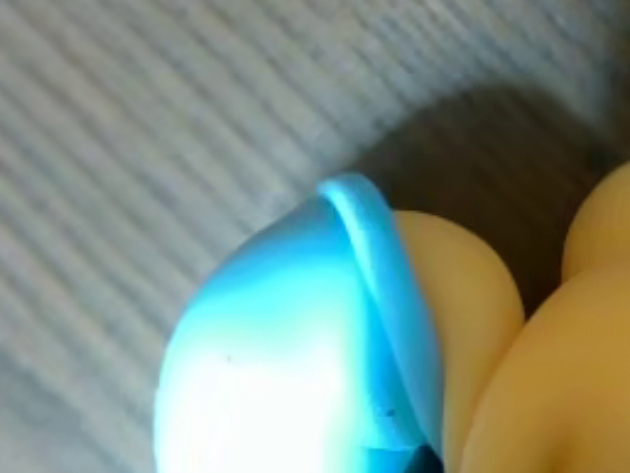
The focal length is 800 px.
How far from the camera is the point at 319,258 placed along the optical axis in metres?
0.098

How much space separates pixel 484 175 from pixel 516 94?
1.2 centimetres

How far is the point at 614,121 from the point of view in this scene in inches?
3.87

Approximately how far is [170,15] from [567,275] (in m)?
0.069

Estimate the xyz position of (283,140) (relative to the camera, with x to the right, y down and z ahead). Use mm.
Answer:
(-4, -14, 120)

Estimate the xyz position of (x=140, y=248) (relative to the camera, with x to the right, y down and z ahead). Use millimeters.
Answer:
(-27, 2, 136)

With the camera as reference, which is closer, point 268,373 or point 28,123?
point 268,373

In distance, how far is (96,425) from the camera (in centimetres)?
15.0

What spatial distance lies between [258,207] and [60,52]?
4.0 centimetres

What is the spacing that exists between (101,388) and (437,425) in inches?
3.09

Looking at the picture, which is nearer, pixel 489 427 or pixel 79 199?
pixel 489 427

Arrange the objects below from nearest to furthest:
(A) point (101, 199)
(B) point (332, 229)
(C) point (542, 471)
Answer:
(C) point (542, 471), (B) point (332, 229), (A) point (101, 199)

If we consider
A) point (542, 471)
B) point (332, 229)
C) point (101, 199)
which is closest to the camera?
point (542, 471)

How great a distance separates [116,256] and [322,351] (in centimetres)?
5.5

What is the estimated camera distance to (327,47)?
113mm

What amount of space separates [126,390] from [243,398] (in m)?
0.049

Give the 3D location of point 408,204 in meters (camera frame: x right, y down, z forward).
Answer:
(0.014, -0.005, 0.114)

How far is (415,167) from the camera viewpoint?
112 millimetres

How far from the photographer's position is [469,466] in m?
0.078

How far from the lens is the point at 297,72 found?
116 millimetres

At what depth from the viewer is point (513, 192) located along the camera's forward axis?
0.351ft

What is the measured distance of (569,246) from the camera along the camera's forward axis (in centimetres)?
9.9
